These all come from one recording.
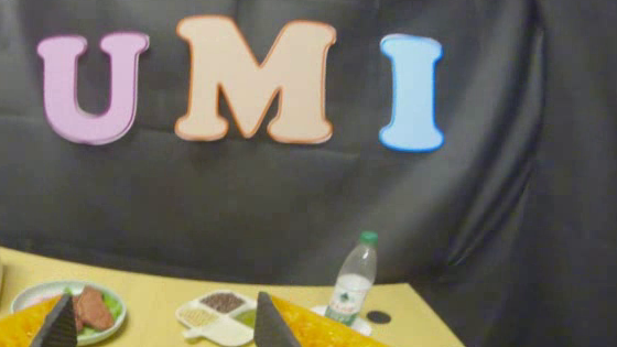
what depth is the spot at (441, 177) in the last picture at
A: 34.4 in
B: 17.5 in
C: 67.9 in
A
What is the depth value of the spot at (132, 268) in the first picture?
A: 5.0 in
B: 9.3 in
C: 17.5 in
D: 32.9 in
D
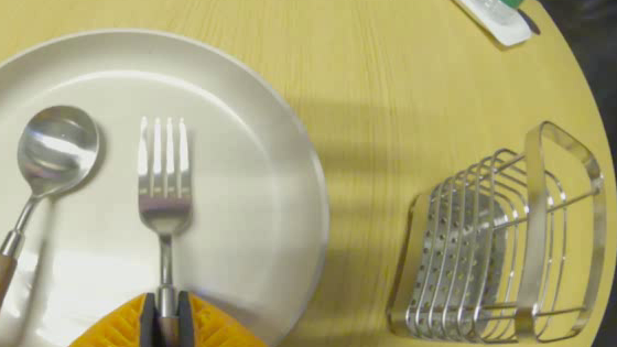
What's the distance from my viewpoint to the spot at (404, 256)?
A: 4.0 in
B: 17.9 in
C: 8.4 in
C
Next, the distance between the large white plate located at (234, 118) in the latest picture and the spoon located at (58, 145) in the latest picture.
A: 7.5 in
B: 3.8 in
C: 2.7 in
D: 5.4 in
B
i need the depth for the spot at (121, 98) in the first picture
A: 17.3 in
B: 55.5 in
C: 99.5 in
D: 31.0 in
D
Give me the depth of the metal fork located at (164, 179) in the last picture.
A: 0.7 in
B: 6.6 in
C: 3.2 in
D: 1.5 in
B
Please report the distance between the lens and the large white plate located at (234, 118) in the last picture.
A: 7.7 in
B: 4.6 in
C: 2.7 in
A
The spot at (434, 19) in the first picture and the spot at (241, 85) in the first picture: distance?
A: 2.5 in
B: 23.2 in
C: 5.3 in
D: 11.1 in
B
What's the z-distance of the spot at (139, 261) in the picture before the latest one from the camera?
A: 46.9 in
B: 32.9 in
B
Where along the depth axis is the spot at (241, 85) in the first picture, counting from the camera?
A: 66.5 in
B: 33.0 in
B
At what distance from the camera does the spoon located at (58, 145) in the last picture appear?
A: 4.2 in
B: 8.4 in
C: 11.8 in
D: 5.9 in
D
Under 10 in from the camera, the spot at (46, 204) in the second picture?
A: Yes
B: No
A
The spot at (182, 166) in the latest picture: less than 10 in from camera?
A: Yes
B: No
A
